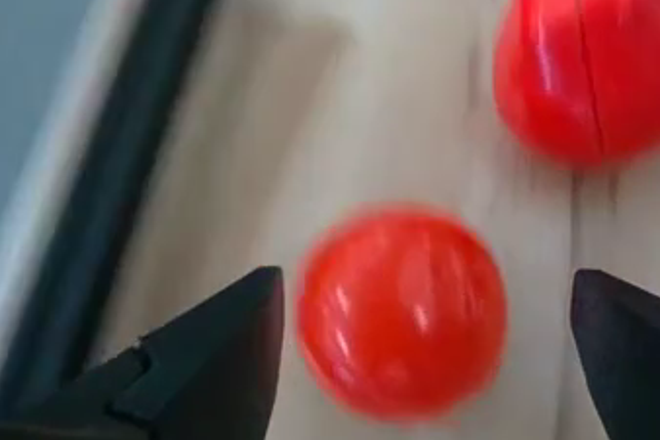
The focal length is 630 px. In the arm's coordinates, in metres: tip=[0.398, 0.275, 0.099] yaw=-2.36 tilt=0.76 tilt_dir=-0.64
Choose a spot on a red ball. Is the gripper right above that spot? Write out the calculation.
Red ball: at (403, 294)
Going straight down, the gripper lands at: (441, 335)
Gap right in the picture ≈ -0.008 m
Gap up in the picture ≈ 0.009 m
Picture right, in the arm's axes = (cos(yaw), sin(yaw)) = (cos(-2.36), sin(-2.36)) = (-0.710, -0.704)
Picture up, in the arm's axes = (-sin(yaw), cos(yaw)) = (0.704, -0.710)
Move = gap right × picture right + gap up × picture up = -0.008 × (-0.710, -0.704) + 0.009 × (0.704, -0.710) = (0.012, -0.001) m
Target = tip + move = (0.398, 0.275) + (0.012, -0.001) = (0.410, 0.274) m
Distance to move = √(0.012² + (-0.001)²) = 0.012 m
Lined up (within 0.02 m)? 0.012 < 0.02, so yes
